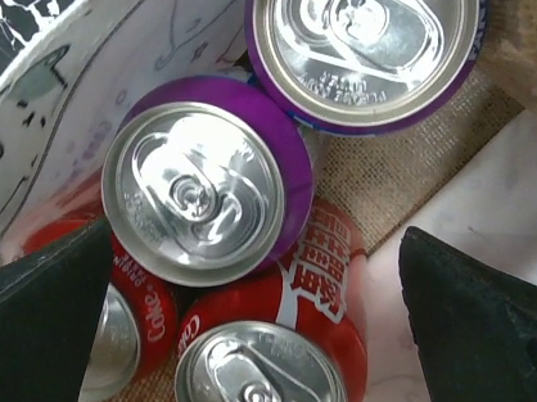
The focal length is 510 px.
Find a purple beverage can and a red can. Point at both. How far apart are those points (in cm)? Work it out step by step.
Purple beverage can: pixel (210, 167), depth: about 13.9 cm
Red can: pixel (272, 353), depth: about 14.9 cm
Gap across the image: about 5.8 cm
Depth gap = 14.9 - 13.9 = 1.0 cm
Total distance = sqrt(gap across the image^2 + depth gap^2) = sqrt(5.8^2 + 1.0^2) = 5.9 cm
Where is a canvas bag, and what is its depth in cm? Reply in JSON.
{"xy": [156, 13], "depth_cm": 13.0}
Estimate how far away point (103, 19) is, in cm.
11.1
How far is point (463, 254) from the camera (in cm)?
11.5
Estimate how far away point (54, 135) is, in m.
0.130
